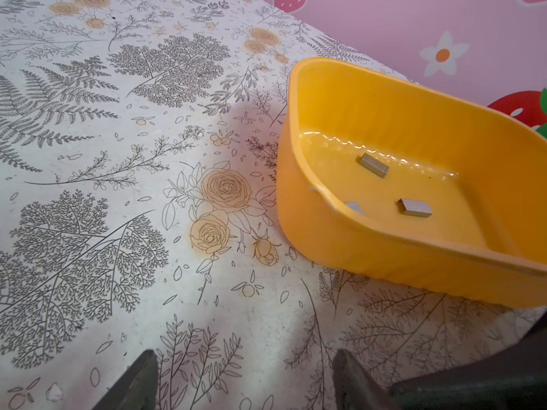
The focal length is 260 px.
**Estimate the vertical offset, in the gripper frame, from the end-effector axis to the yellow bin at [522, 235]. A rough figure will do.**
down by 3 centimetres

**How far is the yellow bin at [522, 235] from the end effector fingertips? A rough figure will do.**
approximately 28 centimetres

